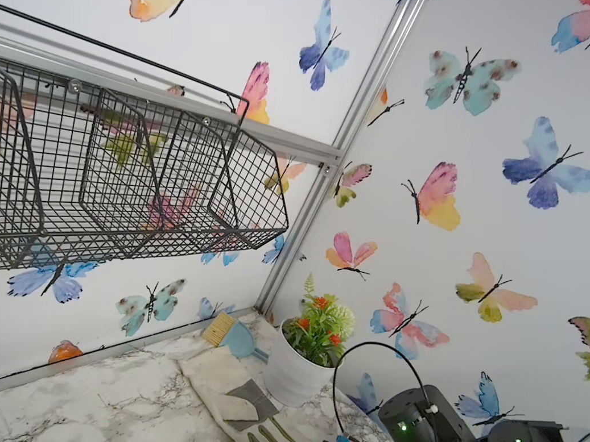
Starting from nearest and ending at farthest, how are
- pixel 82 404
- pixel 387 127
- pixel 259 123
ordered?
pixel 82 404
pixel 259 123
pixel 387 127

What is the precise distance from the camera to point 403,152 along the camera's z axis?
33.09 inches

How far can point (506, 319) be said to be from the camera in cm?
74.6

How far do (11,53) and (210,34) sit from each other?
0.803 feet

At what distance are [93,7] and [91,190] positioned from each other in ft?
0.585

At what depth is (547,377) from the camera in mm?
715

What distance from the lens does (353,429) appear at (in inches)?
29.28

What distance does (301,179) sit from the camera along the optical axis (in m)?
0.860

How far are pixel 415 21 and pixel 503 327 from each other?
1.858 feet

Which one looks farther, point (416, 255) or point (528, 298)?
point (416, 255)

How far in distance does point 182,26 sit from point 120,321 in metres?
0.444

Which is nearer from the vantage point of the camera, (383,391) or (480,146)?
(480,146)

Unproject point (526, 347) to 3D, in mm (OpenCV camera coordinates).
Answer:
(399, 215, 730)

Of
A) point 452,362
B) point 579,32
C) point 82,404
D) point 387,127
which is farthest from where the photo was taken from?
point 387,127

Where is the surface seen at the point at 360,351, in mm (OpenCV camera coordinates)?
(143, 283, 884)

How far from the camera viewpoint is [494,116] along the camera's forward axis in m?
0.763

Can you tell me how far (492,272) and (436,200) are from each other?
0.159 m

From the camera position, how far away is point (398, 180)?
0.843 m

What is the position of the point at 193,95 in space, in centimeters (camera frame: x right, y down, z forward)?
(-13.8, -15.4, 50.9)

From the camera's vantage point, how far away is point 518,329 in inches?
29.02

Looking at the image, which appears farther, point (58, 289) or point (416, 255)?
point (416, 255)

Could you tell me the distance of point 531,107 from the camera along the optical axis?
28.96 inches

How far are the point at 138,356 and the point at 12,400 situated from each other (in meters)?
0.207
